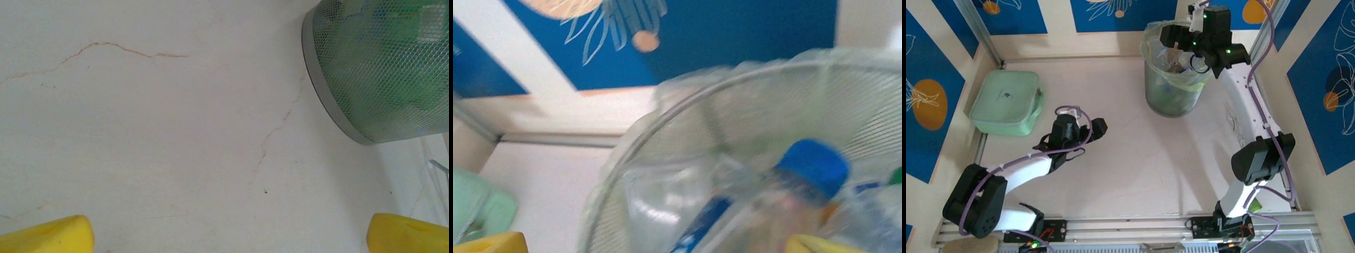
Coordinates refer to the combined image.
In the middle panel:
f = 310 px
Input: Is the blue cap at (812, 166) positioned less than 4 centimetres from the arm's fingertips?
A: Yes
B: No
Output: B
